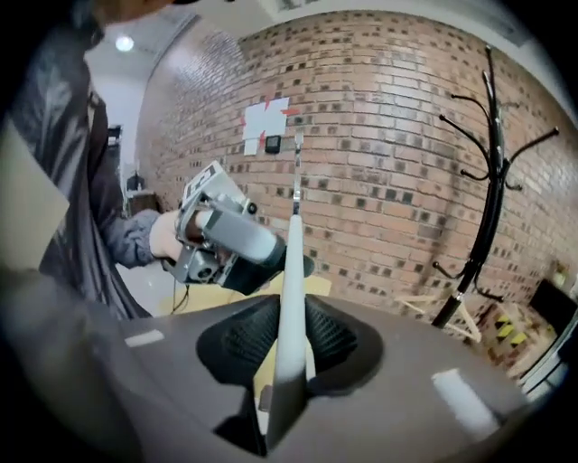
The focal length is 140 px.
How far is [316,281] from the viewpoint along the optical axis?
26.89 inches

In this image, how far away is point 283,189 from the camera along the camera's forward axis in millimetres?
687

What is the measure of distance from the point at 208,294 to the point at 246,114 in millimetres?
985

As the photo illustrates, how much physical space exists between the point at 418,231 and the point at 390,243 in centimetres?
13.6

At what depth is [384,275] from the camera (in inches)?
22.39

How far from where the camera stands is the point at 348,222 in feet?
1.934

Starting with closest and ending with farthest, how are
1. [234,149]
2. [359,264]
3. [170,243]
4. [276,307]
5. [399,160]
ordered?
[276,307], [170,243], [399,160], [359,264], [234,149]

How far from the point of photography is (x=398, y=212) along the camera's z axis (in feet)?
1.587

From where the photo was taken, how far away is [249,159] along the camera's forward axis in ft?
2.392

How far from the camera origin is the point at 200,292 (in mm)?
503

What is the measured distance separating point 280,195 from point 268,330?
2.177 feet

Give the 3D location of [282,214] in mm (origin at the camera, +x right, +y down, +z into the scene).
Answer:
(-50, -69, 727)

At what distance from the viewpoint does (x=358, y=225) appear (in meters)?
0.573

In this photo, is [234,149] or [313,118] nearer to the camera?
[313,118]

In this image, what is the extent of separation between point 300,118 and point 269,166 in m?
0.290

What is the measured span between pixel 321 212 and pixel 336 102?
51.9cm

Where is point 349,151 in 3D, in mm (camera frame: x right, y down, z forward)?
(243, -323, 512)

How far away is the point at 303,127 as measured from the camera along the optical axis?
1.842 ft

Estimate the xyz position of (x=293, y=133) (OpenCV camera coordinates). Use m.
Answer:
(0.011, -0.457, 0.588)

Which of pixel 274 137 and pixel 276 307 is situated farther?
pixel 274 137

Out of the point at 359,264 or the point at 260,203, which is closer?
the point at 359,264

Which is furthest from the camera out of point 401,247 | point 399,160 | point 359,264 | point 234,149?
point 234,149

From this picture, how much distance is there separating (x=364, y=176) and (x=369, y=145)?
0.136 meters
